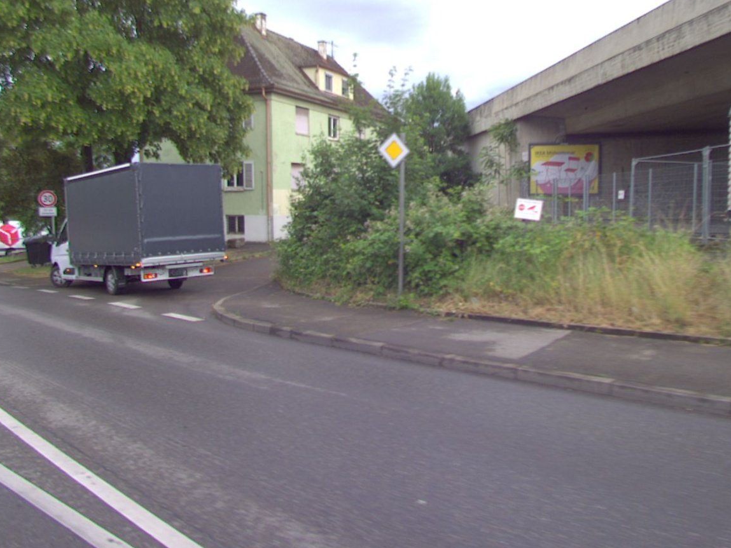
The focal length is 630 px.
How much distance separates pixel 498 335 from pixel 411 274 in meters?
2.79

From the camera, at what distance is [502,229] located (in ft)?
35.3

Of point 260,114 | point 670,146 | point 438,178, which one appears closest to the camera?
point 438,178

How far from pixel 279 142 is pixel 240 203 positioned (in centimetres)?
351

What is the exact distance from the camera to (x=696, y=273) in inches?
325

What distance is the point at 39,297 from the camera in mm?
17829

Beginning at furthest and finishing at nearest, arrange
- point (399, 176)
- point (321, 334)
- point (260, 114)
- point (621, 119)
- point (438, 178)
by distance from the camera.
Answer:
1. point (260, 114)
2. point (621, 119)
3. point (438, 178)
4. point (399, 176)
5. point (321, 334)

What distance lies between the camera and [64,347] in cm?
946

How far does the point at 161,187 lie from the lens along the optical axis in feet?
50.8

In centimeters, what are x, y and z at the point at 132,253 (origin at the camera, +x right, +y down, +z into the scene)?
(-562, -50, 1549)

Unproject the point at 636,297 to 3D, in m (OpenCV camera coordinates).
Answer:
(3.41, 0.29, 7.91)

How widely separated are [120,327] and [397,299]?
198 inches

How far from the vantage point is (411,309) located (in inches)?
401

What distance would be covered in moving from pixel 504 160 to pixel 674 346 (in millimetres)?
31398

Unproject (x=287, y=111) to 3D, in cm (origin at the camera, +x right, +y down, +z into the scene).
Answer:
(-389, -794, 3155)

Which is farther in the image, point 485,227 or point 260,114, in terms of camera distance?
point 260,114

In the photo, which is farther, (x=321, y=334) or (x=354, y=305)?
(x=354, y=305)

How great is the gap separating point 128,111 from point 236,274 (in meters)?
6.16

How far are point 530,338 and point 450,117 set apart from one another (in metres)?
35.5

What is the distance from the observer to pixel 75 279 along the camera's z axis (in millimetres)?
18950

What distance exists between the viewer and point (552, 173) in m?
34.2

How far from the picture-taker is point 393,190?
42.6 ft

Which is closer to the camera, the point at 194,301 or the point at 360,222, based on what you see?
the point at 360,222
